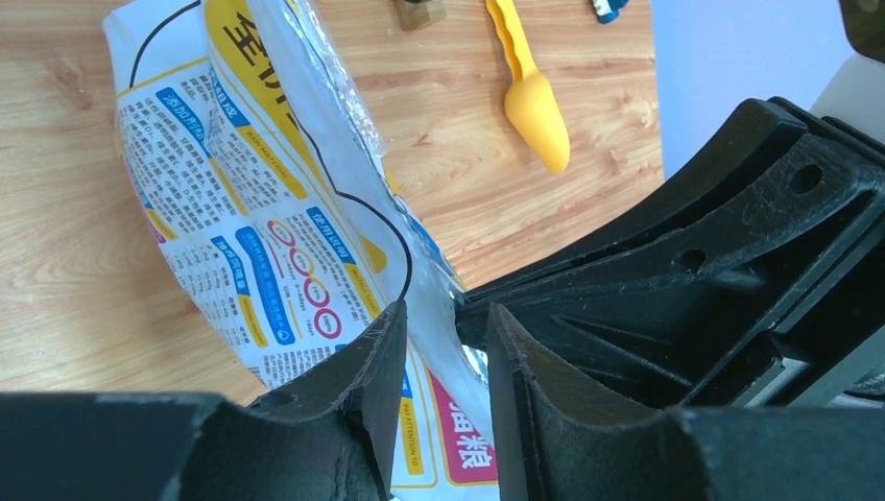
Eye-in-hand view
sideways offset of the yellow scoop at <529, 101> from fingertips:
3.5 inches right
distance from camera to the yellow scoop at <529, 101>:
19.9 inches
